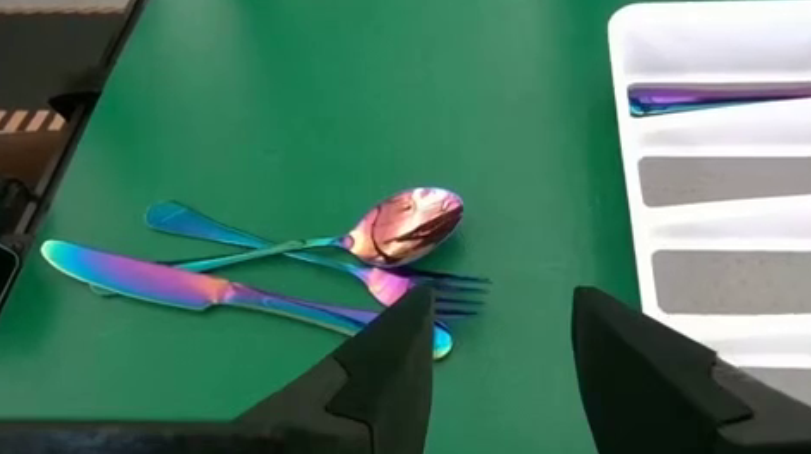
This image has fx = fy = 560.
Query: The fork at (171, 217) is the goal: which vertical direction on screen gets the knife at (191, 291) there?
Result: up
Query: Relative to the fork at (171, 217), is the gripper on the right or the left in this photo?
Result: right
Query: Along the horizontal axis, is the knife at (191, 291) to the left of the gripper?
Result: Yes
